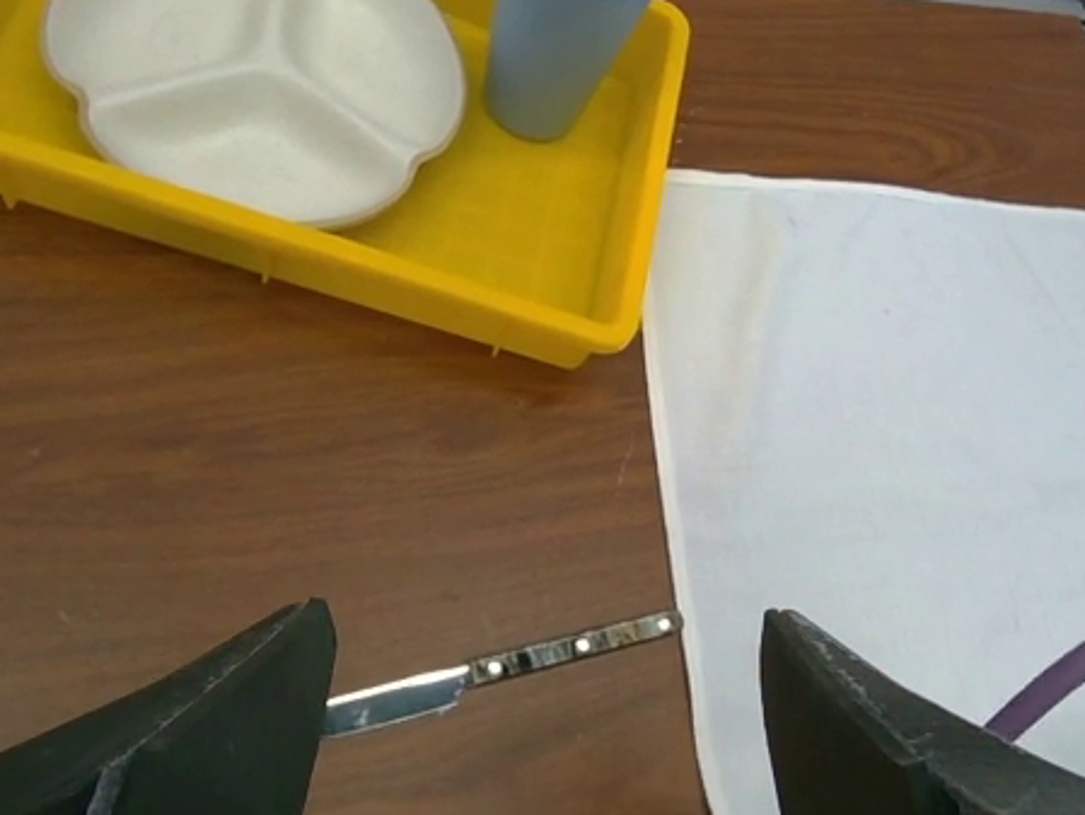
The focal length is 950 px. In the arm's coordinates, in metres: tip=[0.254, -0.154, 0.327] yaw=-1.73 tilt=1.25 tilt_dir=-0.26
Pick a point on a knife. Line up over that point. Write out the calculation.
Knife: at (426, 695)
Going straight down, the gripper lands at: (371, 787)
Gap right in the picture ~ 0.023 m
Gap up in the picture ~ 0.042 m
Picture right, in the arm's axes = (cos(yaw), sin(yaw)) = (cos(-1.73), sin(-1.73)) = (-0.159, -0.987)
Picture up, in the arm's axes = (-sin(yaw), cos(yaw)) = (0.987, -0.159)
Move = gap right * picture right + gap up * picture up = 0.023 * (-0.159, -0.987) + 0.042 * (0.987, -0.159) = (0.038, -0.029) m
New position = tip + move = (0.254, -0.154) + (0.038, -0.029) = (0.292, -0.183) m
Length of the move = sqrt(0.038**2 + (-0.029)**2) = 0.048 m
Lined up to begin with (within 0.02 m)? 0.048 >= 0.02, so no
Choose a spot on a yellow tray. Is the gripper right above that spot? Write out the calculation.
Yellow tray: at (513, 247)
Going straight down, the gripper lands at: (371, 787)
Gap right in the picture ~ 0.056 m
Gap up in the picture ~ 0.298 m
Picture right, in the arm's axes = (cos(yaw), sin(yaw)) = (cos(-1.73), sin(-1.73)) = (-0.159, -0.987)
Picture up, in the arm's axes = (-sin(yaw), cos(yaw)) = (0.987, -0.159)
Move = gap right * picture right + gap up * picture up = 0.056 * (-0.159, -0.987) + 0.298 * (0.987, -0.159) = (0.285, -0.103) m
New position = tip + move = (0.254, -0.154) + (0.285, -0.103) = (0.539, -0.257) m
Length of the move = sqrt(0.285**2 + (-0.103)**2) = 0.303 m
Lined up (within 0.02 m)? 0.303 >= 0.02, so no
